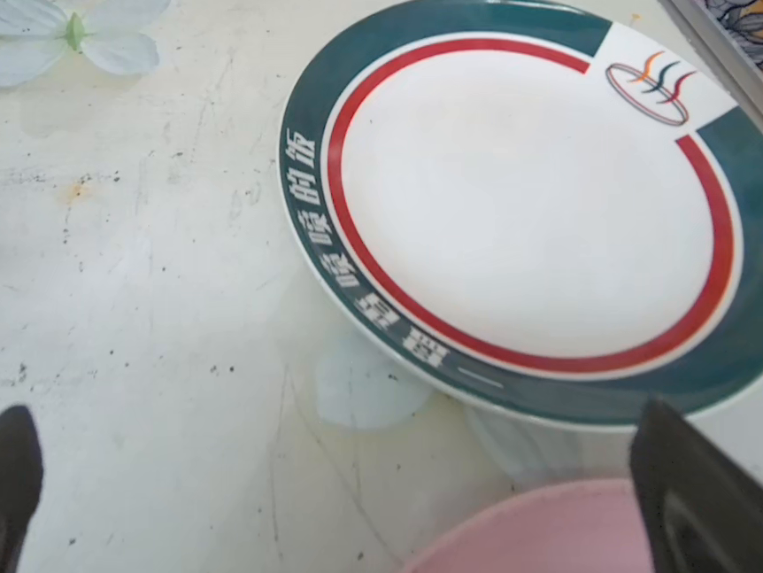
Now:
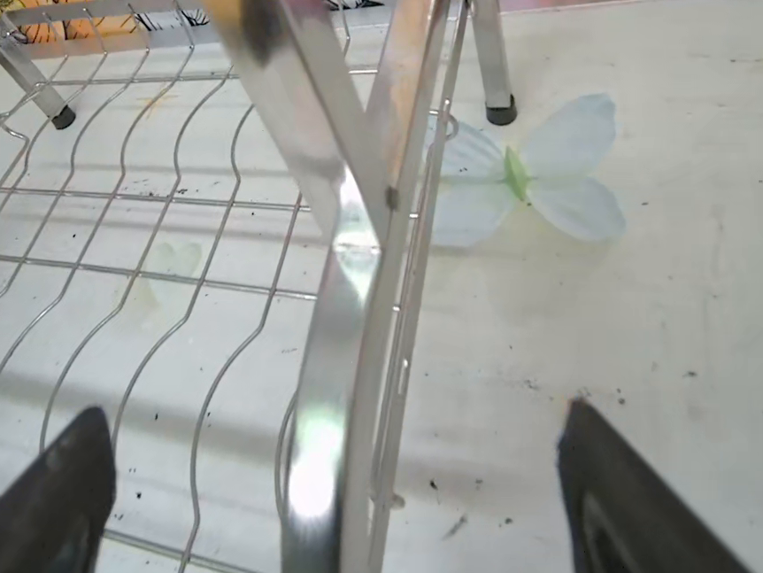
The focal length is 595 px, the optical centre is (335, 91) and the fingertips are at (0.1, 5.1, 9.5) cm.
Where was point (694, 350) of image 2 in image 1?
[186, 138]
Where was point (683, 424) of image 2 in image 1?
[162, 187]
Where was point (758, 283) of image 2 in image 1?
[246, 93]
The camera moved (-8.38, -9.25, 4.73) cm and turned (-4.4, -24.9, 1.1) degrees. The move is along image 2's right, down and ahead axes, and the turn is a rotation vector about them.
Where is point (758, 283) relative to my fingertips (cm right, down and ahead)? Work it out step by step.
Match in image 1: (246, 93)
Lens distortion: small
With the camera's turn undone = (246, 93) rotated by (4.4, 24.9, -1.1) degrees = (510, 45)
Disparity in x = 510 − 758 = -248 px
Pixels from centre = 510 − 335 = 175 px
Depth = (focal length × move right − pixels from centre × move ahead) ÷ disparity = (595 × (-8.38) − 175 × 4.73) ÷ (-248) = (-4986.1 − 827.75) ÷ (-248) = -5813.85 ÷ (-248) = 23.4 cm
Right of the camera ≈ 16.6 cm
Down from the camera ≈ 7.1 cm
Offset = (right, down, depth) − fingertips = (16.6, 7.1, 23.4) − (0.1, 5.1, 9.5) = (16.5, 2.0, 13.9) cm
Between the fingers? no
